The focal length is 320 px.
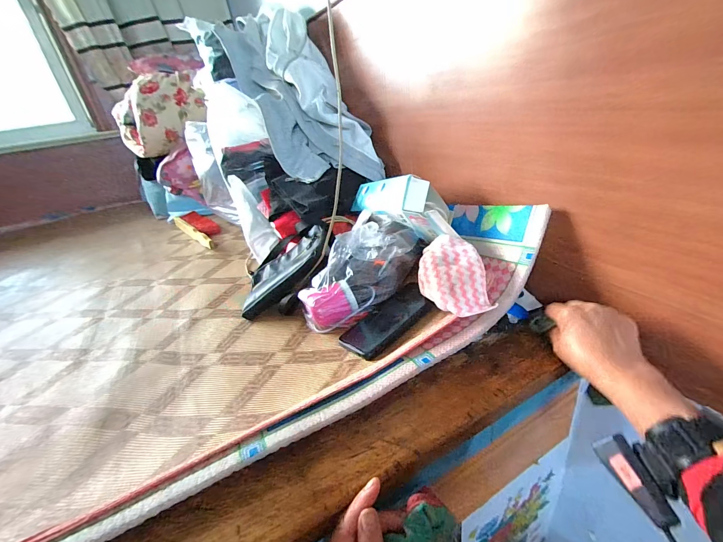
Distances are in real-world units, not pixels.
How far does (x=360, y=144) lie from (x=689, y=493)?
0.71 meters

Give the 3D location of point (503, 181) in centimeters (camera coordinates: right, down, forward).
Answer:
(21.5, -13.5, 48.5)

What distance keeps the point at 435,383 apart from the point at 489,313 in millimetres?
124

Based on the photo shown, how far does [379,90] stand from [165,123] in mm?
810

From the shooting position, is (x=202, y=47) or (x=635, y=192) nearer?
(x=635, y=192)

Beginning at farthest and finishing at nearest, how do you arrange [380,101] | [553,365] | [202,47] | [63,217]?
[63,217]
[202,47]
[380,101]
[553,365]

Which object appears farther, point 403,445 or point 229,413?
point 229,413

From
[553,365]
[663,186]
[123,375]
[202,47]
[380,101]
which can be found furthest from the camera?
[202,47]

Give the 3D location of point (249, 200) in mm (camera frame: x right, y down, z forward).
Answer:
(-284, -179, 818)

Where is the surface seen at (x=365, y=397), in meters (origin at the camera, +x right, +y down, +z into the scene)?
(0.005, 0.144, 0.367)

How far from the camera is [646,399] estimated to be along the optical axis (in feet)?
0.96

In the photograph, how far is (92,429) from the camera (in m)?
0.41

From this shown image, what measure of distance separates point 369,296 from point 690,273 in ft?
1.25

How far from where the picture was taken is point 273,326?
54.9 cm

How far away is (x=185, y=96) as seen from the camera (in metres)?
1.13

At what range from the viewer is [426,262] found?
0.48 metres

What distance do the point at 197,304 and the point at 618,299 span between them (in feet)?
2.35

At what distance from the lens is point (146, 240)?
104.7 centimetres

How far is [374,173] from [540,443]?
23.46 inches

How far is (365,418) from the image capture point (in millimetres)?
351

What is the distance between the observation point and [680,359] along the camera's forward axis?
36.1cm

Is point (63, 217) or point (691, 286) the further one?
point (63, 217)

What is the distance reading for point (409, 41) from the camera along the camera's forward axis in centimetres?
81.3
